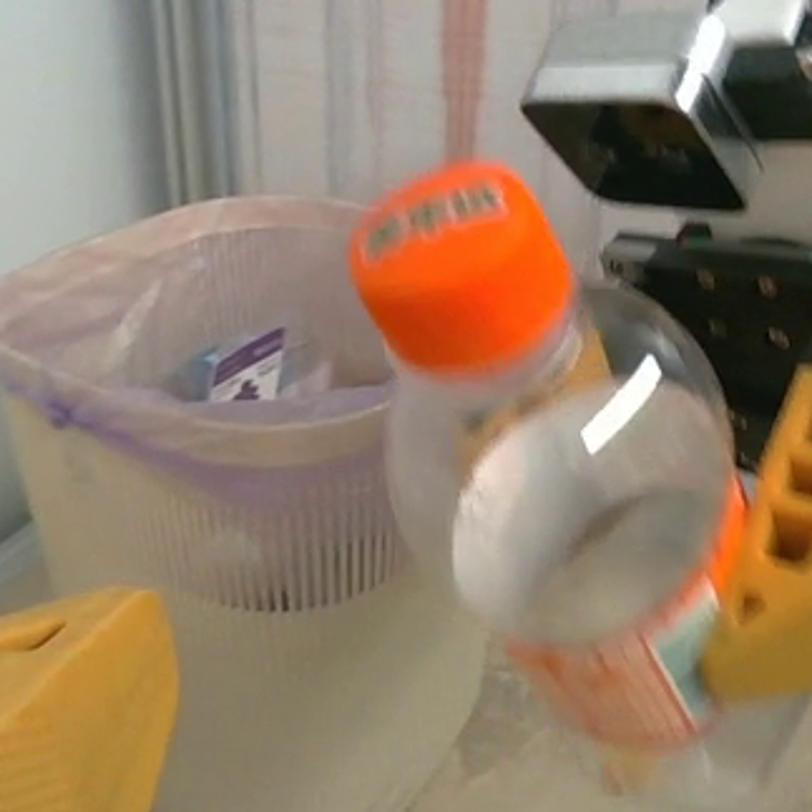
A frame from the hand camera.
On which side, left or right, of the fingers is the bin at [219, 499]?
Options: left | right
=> left
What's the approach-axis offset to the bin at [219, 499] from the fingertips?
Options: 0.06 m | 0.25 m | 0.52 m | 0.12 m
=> 0.25 m
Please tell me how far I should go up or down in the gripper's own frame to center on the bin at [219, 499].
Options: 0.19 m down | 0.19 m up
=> 0.19 m down
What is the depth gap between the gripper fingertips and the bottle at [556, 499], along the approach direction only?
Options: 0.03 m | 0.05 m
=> 0.05 m
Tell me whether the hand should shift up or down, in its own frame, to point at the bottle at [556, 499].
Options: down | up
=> down
